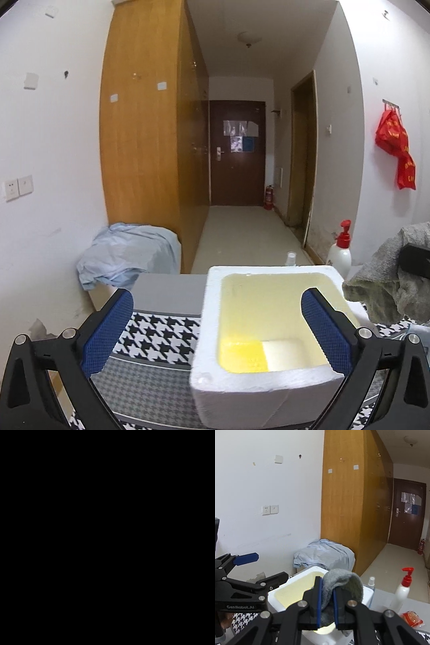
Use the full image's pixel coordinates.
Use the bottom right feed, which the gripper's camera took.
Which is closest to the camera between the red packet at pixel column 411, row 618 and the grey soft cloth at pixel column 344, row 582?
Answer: grey soft cloth
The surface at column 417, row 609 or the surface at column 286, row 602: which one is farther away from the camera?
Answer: surface at column 417, row 609
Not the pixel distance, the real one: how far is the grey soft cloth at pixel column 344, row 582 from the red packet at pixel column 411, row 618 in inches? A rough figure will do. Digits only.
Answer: 15
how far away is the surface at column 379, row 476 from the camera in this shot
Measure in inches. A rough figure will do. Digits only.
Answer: 66
